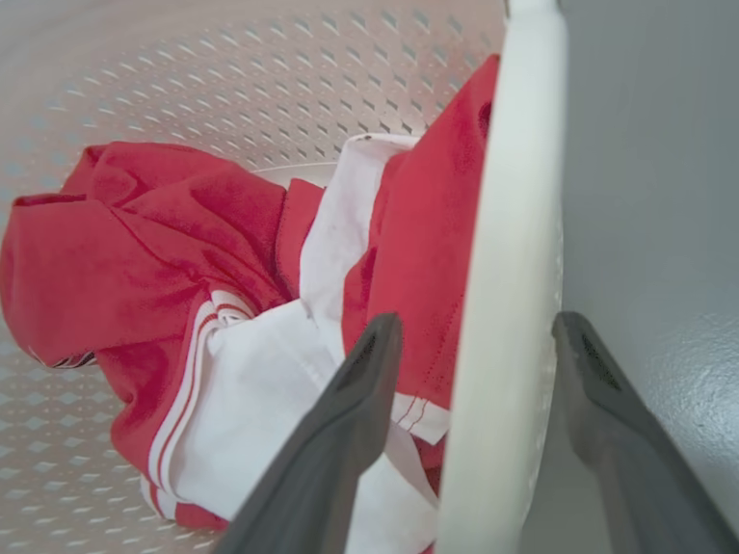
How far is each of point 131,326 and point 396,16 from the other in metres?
0.17

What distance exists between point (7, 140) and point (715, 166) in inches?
13.38

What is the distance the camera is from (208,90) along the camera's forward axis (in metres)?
0.24

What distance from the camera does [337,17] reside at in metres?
0.19

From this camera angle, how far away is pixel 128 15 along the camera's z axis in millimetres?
211

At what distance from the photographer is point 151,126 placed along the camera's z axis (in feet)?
0.85

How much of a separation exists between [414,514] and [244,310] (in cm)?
11.4

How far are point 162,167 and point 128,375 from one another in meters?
0.10

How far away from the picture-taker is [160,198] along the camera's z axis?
23.4cm

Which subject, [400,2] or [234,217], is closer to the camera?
[400,2]

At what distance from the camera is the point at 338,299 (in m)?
0.20

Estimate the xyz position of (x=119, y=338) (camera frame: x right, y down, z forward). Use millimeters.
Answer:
(-108, 28, 231)

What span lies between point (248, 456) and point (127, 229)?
0.11 metres

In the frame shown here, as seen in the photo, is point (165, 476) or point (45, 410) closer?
point (165, 476)

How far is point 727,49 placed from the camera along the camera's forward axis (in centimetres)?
20.1

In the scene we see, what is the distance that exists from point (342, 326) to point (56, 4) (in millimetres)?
169

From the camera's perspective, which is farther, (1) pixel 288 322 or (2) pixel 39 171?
(2) pixel 39 171

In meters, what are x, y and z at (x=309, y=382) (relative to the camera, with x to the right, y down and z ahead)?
(-0.023, 0.043, 0.199)

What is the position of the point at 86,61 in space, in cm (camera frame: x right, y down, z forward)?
(-12.3, -9.5, 23.2)

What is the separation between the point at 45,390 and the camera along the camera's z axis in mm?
277

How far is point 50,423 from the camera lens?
27.3cm

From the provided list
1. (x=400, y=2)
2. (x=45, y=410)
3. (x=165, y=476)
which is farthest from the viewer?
(x=45, y=410)

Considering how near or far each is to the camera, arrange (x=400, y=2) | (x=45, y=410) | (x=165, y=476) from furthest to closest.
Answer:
(x=45, y=410)
(x=165, y=476)
(x=400, y=2)
